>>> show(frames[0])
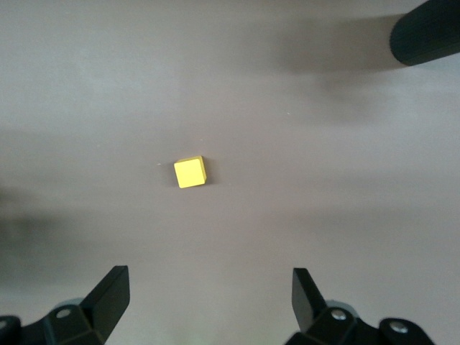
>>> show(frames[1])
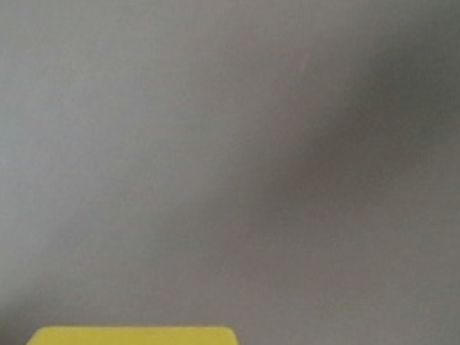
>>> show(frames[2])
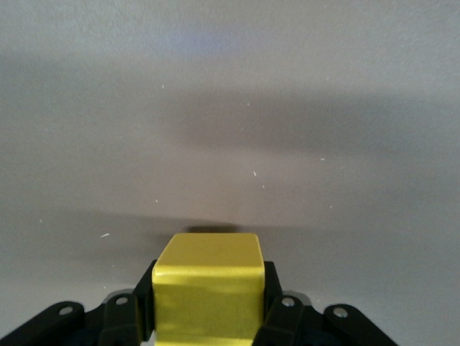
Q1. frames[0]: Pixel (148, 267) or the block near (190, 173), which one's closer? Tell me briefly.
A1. Going with the block near (190, 173).

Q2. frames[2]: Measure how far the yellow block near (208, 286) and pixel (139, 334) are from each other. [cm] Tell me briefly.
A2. Roughly 3.5 centimeters.

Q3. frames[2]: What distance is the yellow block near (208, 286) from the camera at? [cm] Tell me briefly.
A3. About 12.5 centimeters.

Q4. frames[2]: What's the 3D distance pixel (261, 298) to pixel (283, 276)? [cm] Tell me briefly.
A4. About 7.7 centimeters.

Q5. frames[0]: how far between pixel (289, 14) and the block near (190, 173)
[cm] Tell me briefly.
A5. About 35.5 centimeters, straight-line.

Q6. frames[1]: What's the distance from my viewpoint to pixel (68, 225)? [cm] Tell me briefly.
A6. Around 41.3 centimeters.

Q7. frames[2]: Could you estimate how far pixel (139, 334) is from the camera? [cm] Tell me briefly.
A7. About 9.9 centimeters from the camera.

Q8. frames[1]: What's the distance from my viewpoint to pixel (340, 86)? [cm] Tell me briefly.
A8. Looks like 41.2 centimeters.

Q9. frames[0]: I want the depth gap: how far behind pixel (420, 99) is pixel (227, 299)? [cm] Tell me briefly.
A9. Just about 9.7 centimeters.

